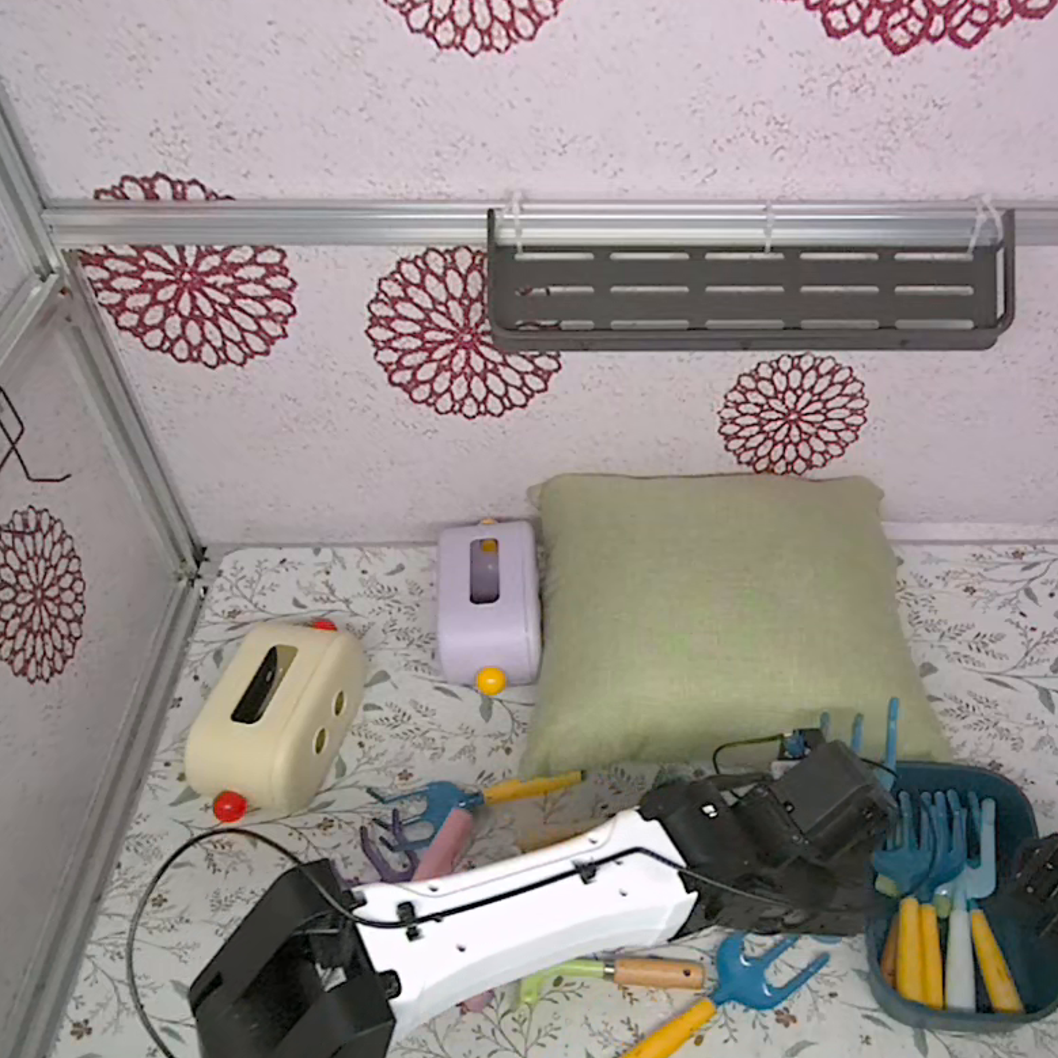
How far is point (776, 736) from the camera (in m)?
0.741
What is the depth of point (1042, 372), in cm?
111.9
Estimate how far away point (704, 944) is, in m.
0.925
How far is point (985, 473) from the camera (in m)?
1.222
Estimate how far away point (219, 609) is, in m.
1.185
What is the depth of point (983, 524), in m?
1.275
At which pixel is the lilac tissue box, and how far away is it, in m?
(489, 567), 1.085 m
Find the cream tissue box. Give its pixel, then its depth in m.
(277, 721), 0.959 m
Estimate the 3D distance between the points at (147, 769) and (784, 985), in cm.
68.7
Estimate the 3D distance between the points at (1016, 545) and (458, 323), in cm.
72.3
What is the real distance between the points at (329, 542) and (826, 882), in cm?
81.9
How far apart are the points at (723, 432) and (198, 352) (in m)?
0.579
